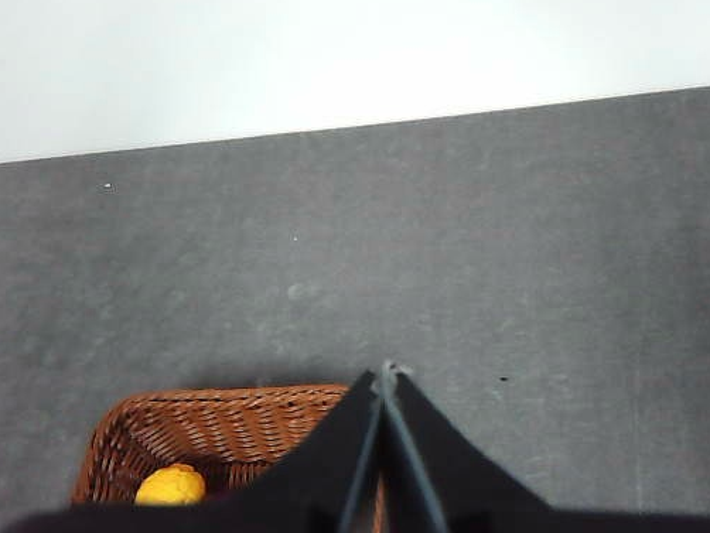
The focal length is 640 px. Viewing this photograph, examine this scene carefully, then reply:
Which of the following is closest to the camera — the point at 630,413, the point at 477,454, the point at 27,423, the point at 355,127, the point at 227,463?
the point at 477,454

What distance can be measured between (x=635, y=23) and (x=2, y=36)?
0.554 metres

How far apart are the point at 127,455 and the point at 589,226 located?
388mm

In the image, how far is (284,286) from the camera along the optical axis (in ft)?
1.781

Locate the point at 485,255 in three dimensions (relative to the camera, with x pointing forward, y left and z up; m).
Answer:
(0.523, -0.109, 0.009)

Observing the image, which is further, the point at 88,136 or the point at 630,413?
the point at 88,136

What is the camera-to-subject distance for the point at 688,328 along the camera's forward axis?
1.492ft

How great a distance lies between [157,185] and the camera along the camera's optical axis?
2.108 ft

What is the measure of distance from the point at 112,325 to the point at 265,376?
150 millimetres

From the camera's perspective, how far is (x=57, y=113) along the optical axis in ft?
2.143

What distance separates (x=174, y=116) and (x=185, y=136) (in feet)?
0.086

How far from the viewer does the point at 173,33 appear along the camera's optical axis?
1.872 ft

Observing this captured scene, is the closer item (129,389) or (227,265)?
(129,389)

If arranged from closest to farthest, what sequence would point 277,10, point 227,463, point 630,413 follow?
point 630,413, point 227,463, point 277,10

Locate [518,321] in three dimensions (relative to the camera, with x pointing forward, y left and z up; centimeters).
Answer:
(48.4, -12.5, -4.2)

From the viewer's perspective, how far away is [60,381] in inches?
20.88

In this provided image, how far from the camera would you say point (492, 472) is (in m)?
0.088

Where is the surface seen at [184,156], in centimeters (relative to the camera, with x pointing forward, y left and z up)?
(66.1, 17.3, 11.3)

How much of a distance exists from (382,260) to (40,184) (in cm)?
37.8

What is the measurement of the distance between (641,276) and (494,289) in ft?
0.371

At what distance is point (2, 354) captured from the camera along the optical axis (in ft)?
1.824

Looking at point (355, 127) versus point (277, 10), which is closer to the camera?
point (277, 10)

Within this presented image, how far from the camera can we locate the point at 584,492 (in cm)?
40.7
